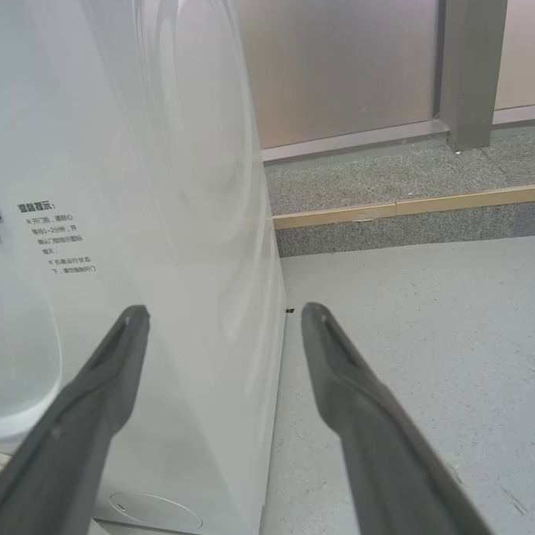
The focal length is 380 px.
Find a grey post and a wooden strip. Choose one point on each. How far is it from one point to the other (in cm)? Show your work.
Grey post: pixel (467, 83), depth ≈ 89.4 cm
Wooden strip: pixel (430, 205), depth ≈ 82.9 cm
Difference across the image ≈ 32.9 cm
Depth difference = 89.4 - 82.9 = 6.5 cm
Straight-line distance = √(difference across the image² + depth difference²) = √(32.9² + 6.5²) = 33.5 cm
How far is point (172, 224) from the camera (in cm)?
27.6
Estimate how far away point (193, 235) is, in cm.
31.1
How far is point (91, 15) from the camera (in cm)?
19.3
